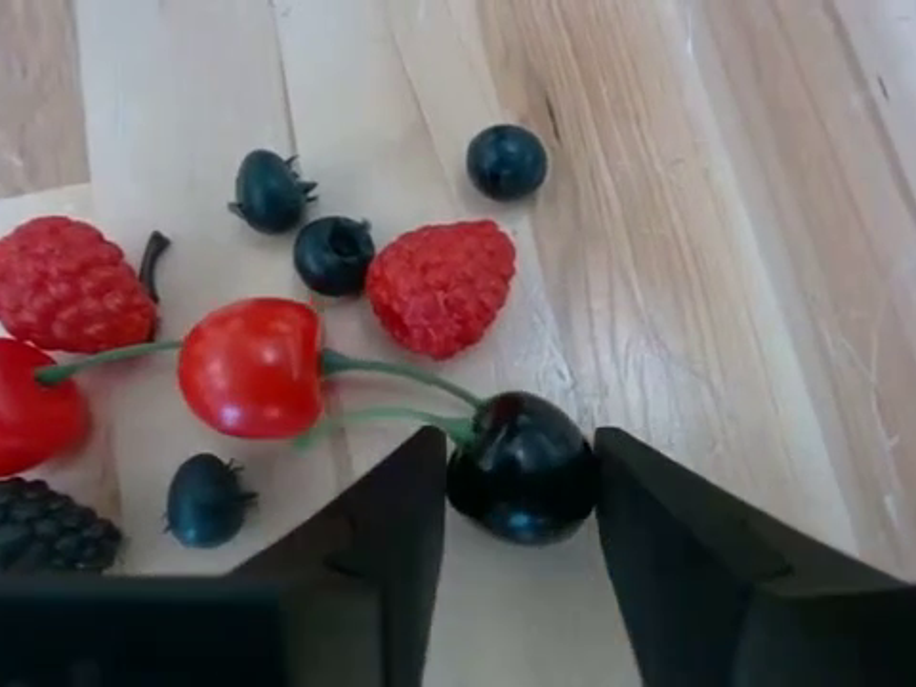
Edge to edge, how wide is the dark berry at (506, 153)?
1.5 centimeters
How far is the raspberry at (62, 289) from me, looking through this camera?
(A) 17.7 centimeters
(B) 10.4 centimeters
B
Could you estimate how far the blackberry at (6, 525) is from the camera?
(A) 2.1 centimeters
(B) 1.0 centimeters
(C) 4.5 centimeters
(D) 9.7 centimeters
D
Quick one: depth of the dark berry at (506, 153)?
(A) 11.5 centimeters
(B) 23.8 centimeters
A
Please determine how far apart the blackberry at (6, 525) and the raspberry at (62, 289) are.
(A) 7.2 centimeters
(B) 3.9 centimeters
B
